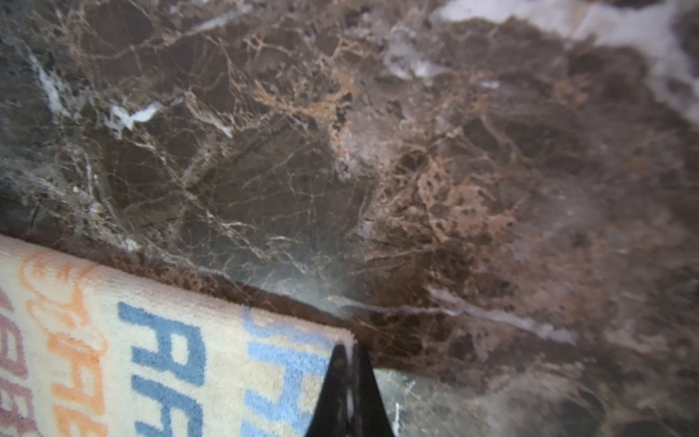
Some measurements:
Need to know how much deeper the spot at pixel (91,221) is than the spot at pixel (598,296). I need it in cm. roughly 4.7 cm
Judging from the image, how far is the spot at pixel (81,295) from the spot at pixel (58,190) in cm? roughly 5.1 cm
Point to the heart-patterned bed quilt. This photo doesn't show any heart-patterned bed quilt.
Does this frame include the towel? (yes/no) yes
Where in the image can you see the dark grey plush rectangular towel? I don't see the dark grey plush rectangular towel anywhere in the frame.
